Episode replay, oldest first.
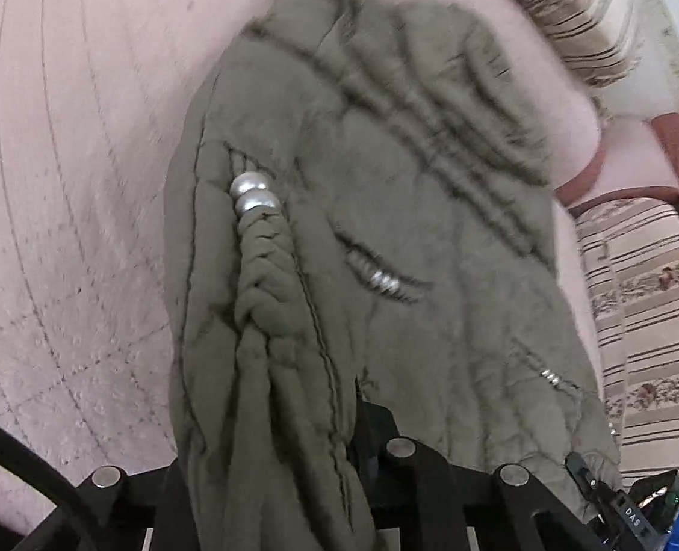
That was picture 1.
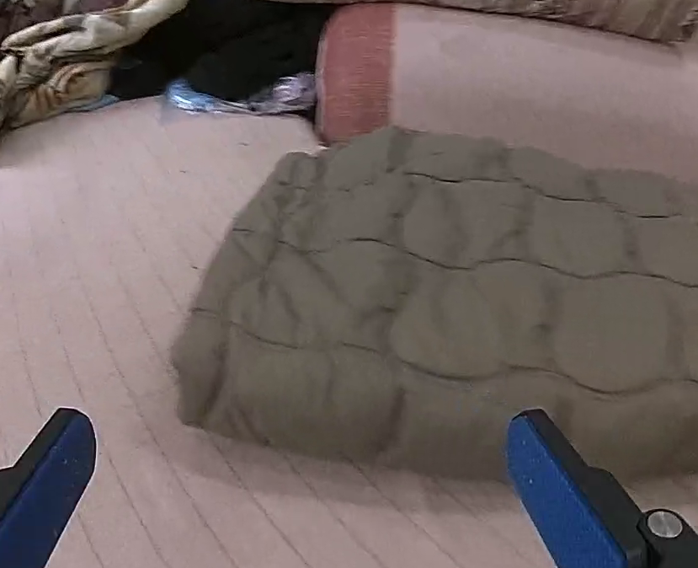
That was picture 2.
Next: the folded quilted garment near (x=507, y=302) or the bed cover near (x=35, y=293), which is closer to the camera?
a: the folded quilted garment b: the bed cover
a: the folded quilted garment
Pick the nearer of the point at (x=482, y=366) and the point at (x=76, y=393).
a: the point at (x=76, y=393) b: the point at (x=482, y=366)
b: the point at (x=482, y=366)
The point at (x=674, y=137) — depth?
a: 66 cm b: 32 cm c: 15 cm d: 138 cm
a: 66 cm
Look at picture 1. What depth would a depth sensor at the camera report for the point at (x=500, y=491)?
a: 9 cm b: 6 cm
b: 6 cm
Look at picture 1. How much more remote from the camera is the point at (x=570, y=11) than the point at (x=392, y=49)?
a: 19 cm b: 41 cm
a: 19 cm
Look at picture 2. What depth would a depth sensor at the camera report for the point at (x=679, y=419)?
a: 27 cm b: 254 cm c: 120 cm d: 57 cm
a: 27 cm
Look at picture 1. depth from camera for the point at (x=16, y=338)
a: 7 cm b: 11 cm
b: 11 cm
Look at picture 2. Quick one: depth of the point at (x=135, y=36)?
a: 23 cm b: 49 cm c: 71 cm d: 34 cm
c: 71 cm
